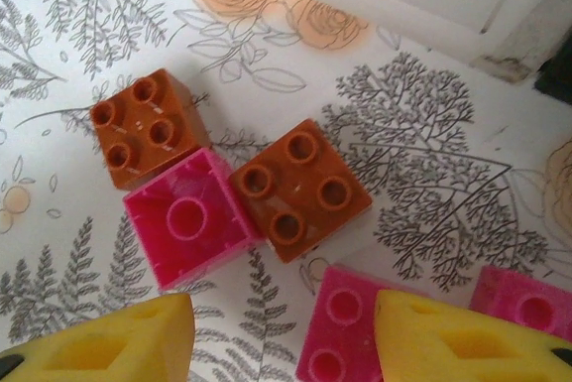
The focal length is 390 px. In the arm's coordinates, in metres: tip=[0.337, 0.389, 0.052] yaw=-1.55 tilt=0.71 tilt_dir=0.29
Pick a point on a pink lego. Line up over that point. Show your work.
Pink lego: pixel (341, 347)
Going straight down, the gripper lands at: (306, 297)
Error right in the picture ≈ 0.013 m
Error up in the picture ≈ -0.010 m
Picture right, in the arm's axes = (cos(yaw), sin(yaw)) = (cos(-1.55), sin(-1.55)) = (0.021, -1.000)
Picture up, in the arm's axes = (-sin(yaw), cos(yaw)) = (1.000, 0.021)
Move = error right × picture right + error up × picture up = 0.013 × (0.021, -1.000) + (-0.010) × (1.000, 0.021) = (-0.010, -0.013) m
New position = tip + move = (0.337, 0.389) + (-0.010, -0.013) = (0.327, 0.376) m
Length of the move = √((-0.010)² + (-0.013)²) = 0.016 m
Lined up before the move (within 0.02 m)? 0.016 < 0.02, so yes
